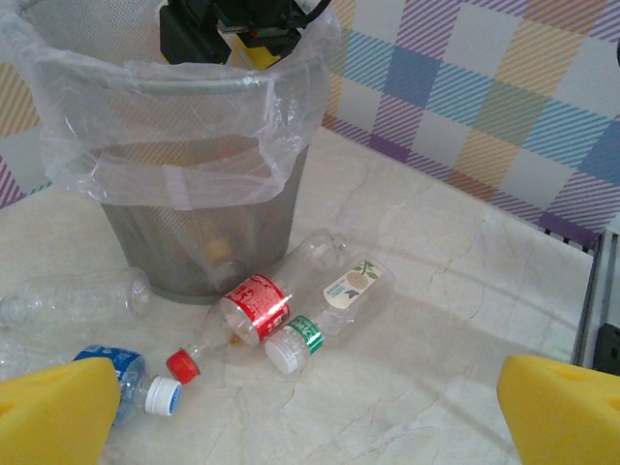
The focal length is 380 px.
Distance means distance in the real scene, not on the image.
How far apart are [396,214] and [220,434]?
39.2 cm

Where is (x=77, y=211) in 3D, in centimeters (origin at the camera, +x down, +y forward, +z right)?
(-3.1, 53.0, -32.0)

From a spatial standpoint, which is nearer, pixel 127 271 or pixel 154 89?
pixel 154 89

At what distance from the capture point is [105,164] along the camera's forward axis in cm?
27.4

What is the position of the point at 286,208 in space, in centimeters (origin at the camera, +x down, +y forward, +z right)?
(-2.8, 42.1, -2.0)

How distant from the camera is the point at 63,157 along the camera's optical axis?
0.870ft

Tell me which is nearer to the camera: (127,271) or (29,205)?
(127,271)

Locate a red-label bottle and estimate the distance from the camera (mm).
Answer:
(254,308), 384 mm

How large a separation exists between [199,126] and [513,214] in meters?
0.64

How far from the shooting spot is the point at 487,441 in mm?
372

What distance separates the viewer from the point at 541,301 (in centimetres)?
50.1

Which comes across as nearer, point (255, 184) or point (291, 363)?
point (255, 184)

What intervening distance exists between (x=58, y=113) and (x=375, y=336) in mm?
369

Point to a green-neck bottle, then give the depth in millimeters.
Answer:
(339, 295), 406 millimeters

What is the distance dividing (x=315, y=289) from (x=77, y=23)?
35.8 cm

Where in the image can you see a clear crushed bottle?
[68, 295]

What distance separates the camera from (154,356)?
398 mm

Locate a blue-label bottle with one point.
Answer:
(121, 373)

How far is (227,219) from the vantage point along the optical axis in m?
0.35

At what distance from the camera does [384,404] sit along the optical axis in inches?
15.25

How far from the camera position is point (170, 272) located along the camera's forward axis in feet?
1.33
